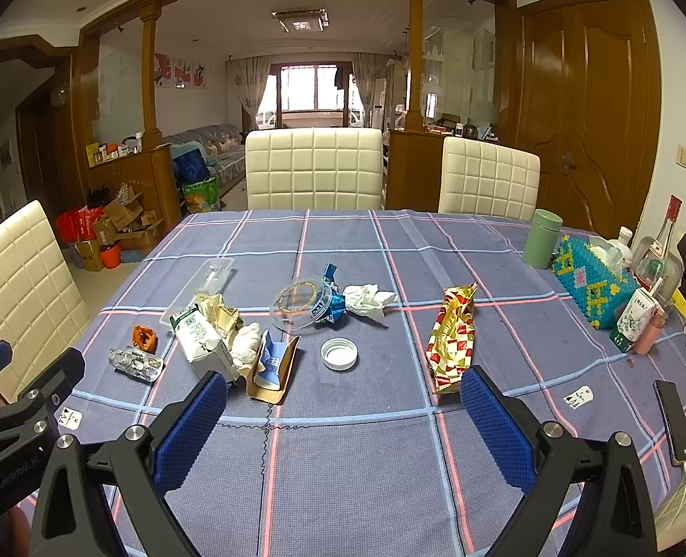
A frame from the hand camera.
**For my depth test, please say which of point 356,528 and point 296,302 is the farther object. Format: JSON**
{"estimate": "point 296,302"}

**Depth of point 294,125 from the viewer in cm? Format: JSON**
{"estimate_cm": 543.3}

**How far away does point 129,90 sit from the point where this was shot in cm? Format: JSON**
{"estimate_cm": 163.0}

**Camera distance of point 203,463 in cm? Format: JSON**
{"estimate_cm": 20.3}

